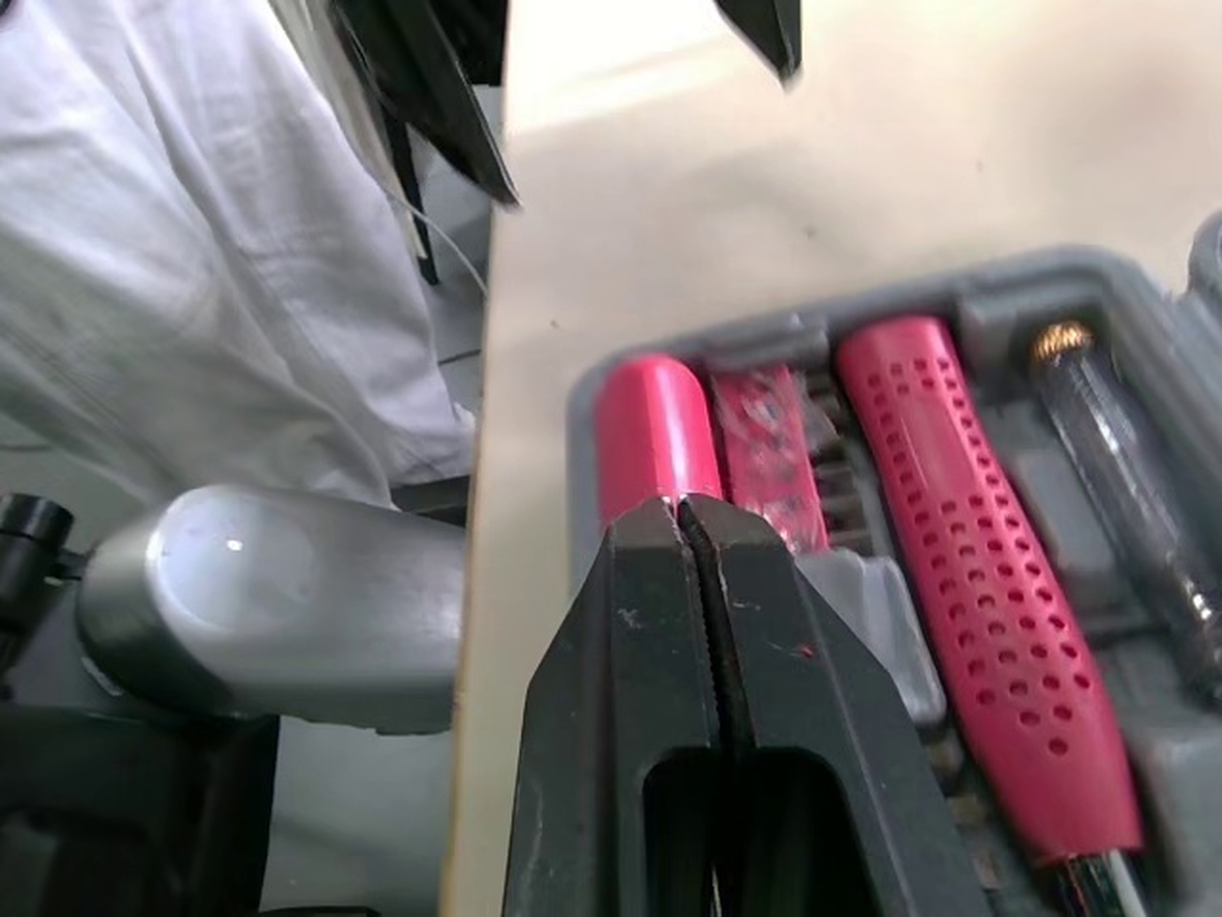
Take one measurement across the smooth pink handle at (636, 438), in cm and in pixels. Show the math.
Actual span ≈ 2.3 cm
Edge pixels: (597, 445), (710, 427)
Span in the image = √((710 − 597)² + (445 − 427)²) = 114 px
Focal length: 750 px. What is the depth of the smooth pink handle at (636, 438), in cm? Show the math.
Depth = focal length × actual span ÷ span in the image = 750 × 2.3 ÷ 114 = 15.1 cm
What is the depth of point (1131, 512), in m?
0.126
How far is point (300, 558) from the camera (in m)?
0.294
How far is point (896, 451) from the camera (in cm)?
14.1
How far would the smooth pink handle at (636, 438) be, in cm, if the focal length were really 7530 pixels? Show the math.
Depth = focal length × actual span ÷ span in the image = 7530 × 2.3 ÷ 114 = 151.9 cm
